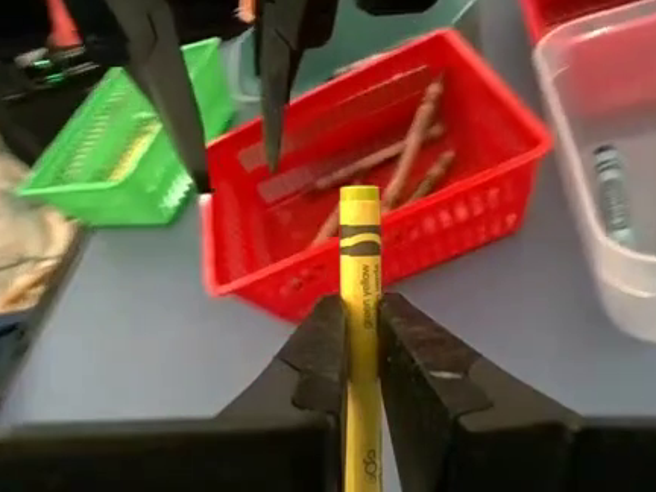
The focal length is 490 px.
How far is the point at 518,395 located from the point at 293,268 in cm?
14.7

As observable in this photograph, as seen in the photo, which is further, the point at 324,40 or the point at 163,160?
the point at 163,160

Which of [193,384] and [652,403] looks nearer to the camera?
[652,403]

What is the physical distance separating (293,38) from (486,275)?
0.143m

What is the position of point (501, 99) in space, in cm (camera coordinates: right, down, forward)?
(7.3, -6.2, 21.0)

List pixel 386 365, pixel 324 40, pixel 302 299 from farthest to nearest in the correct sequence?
pixel 302 299
pixel 324 40
pixel 386 365

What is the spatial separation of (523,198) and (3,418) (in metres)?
0.323

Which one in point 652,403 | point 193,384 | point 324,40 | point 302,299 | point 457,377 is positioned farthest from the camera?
point 193,384

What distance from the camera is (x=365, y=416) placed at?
0.096 m

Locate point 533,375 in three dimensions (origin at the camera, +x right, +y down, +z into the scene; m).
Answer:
(0.082, 0.052, 0.200)

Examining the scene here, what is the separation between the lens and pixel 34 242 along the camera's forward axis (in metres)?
1.898

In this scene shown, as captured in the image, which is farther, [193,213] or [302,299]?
[193,213]

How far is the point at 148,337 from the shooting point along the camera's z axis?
0.295m

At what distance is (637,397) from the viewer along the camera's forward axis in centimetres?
18.3

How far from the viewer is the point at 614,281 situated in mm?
159

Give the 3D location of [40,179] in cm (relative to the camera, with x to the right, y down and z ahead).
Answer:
(-20.9, -4.8, 34.9)

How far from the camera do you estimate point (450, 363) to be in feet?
0.242

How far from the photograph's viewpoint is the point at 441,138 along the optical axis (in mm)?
282

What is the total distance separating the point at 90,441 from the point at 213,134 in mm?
361

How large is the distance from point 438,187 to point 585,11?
160 millimetres

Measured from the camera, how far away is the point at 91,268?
1.170 ft

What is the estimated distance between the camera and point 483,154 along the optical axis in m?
0.253

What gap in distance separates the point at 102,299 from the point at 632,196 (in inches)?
12.47
